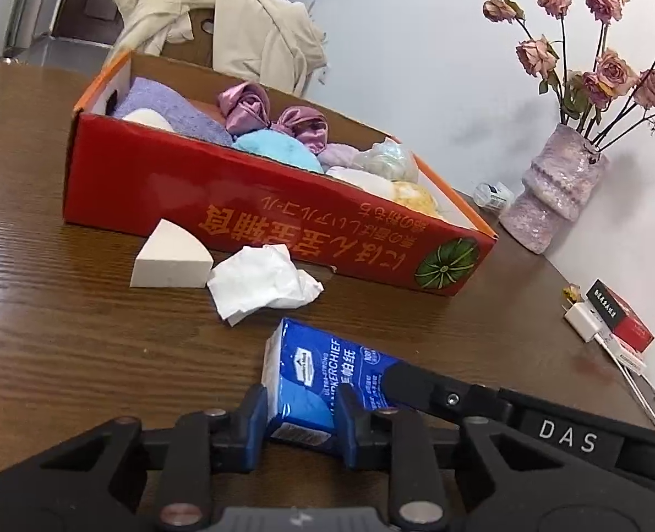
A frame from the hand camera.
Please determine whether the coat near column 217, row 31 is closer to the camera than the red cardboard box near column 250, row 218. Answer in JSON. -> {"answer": false}
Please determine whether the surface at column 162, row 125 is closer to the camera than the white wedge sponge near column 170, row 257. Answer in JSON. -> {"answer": false}
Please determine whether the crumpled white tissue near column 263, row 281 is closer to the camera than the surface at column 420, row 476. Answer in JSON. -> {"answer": false}
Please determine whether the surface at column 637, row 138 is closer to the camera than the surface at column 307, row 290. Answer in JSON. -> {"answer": false}
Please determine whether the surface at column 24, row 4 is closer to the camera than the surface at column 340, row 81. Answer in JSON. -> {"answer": false}
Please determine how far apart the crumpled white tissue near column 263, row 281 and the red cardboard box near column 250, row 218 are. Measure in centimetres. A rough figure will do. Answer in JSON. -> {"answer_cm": 5}
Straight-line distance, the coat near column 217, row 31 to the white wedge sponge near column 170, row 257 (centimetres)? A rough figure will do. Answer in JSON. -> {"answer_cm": 91}
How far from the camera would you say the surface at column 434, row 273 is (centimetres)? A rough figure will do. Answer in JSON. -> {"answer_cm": 33}
